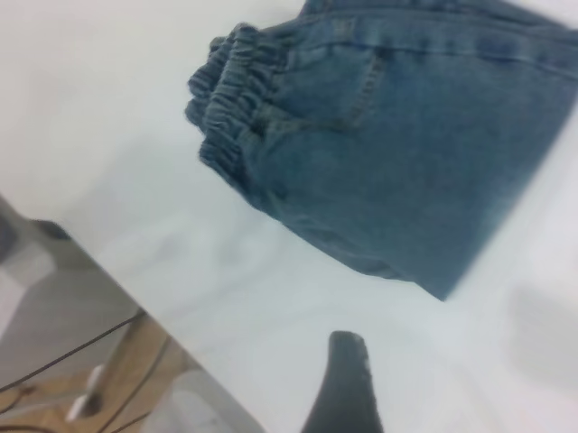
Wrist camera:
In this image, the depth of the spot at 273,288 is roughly 492mm.
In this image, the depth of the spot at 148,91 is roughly 561mm.
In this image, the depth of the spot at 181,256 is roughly 536mm.
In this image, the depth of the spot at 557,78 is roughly 387mm.
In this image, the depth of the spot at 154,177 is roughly 554mm.
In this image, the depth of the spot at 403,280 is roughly 438mm.
